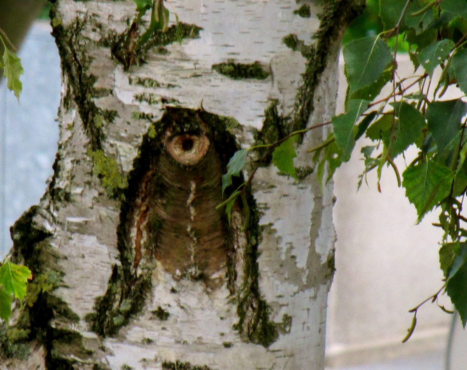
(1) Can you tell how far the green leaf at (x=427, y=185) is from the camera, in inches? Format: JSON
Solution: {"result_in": 23.4}
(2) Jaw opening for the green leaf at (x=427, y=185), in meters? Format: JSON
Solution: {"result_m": 0.041}
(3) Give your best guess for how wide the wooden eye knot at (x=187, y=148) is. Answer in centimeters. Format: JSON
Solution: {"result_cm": 3.9}
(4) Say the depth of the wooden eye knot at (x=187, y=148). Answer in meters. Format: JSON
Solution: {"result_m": 0.677}
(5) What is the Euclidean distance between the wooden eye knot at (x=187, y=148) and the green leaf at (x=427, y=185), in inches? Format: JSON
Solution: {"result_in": 8.6}
